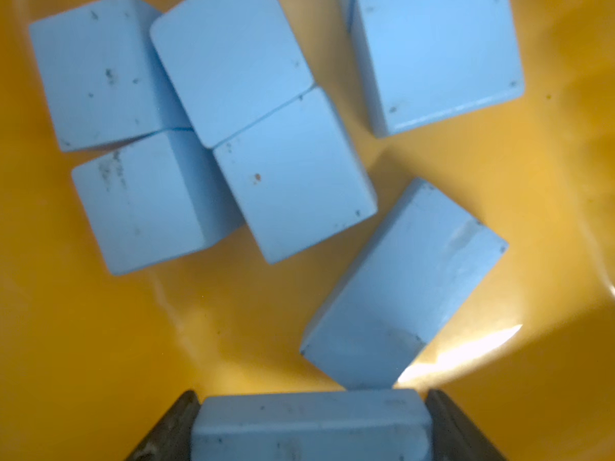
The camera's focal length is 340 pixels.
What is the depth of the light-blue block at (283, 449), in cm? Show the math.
Actual size ≈ 5.6 cm
Edge pixels: (191, 449), (431, 449)
Size in the image = 431 - 191 = 240 px
Depth = focal length * actual size / size in the image = 340 * 5.6 / 240 = 7.9 cm
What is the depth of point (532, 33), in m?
0.10
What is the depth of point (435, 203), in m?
0.09
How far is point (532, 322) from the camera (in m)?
0.11
